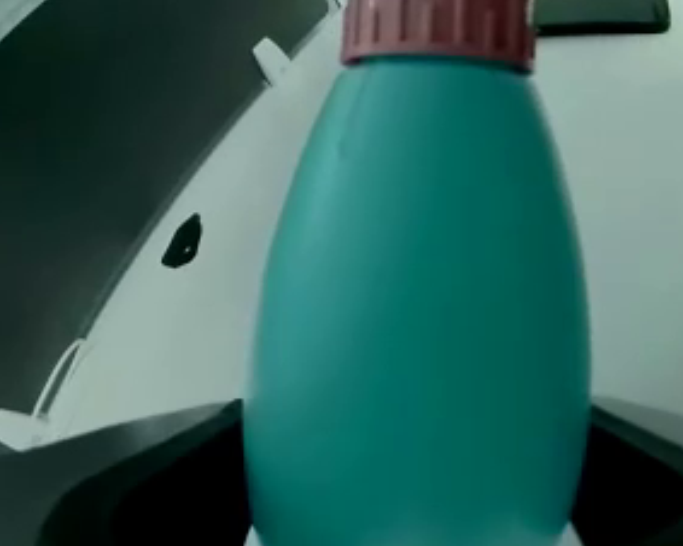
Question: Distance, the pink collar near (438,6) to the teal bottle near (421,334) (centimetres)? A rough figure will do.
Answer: approx. 6 centimetres

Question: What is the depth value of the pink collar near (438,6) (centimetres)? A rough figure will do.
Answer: approx. 5 centimetres

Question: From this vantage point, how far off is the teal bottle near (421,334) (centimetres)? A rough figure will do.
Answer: approx. 6 centimetres

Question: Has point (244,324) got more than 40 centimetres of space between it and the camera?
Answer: no

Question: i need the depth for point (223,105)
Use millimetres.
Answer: approx. 427 millimetres

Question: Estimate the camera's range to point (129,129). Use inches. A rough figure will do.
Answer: approx. 14 inches

